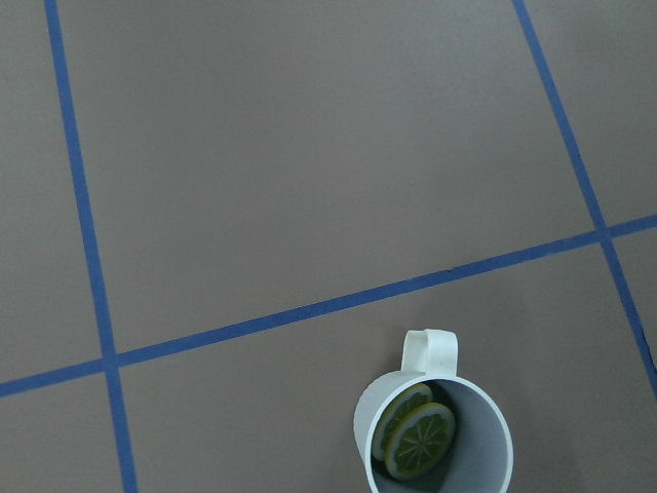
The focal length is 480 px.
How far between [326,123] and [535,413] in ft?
0.926

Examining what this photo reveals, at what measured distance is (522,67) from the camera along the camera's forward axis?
1.374ft

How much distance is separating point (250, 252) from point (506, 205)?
0.212 m

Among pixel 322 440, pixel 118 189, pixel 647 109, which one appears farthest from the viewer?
pixel 647 109

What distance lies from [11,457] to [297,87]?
1.165 feet

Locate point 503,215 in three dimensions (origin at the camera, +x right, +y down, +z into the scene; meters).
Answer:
(0.143, -0.028, 0.393)

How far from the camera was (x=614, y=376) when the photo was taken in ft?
1.223

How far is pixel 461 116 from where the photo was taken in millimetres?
407

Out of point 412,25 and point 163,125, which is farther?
point 412,25

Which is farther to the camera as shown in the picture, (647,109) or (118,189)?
(647,109)

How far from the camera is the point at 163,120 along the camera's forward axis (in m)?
0.393

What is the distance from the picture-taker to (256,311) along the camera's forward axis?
36.8cm

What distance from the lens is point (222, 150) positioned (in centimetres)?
39.1

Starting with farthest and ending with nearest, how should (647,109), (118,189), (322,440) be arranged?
(647,109), (118,189), (322,440)

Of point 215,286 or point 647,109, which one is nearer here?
point 215,286

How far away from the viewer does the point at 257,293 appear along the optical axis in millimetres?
371

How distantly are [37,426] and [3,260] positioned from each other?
0.128 metres

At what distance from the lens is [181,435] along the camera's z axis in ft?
1.144

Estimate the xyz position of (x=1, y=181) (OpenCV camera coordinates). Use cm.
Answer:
(-26.0, -5.4, 37.7)

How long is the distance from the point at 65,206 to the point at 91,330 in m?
0.100

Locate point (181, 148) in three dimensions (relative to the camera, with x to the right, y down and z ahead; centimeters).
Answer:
(-12.0, -8.2, 38.9)

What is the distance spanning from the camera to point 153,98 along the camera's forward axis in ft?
1.299

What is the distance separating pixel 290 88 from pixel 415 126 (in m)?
0.111
